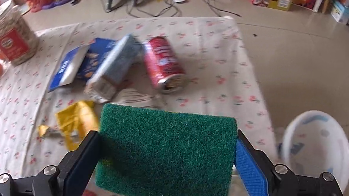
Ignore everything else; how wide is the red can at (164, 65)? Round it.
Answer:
approximately 5cm
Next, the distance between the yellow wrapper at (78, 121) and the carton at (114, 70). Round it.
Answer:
approximately 10cm
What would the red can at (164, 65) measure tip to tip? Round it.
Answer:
approximately 9cm
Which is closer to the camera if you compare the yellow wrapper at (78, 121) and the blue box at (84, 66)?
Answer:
the yellow wrapper
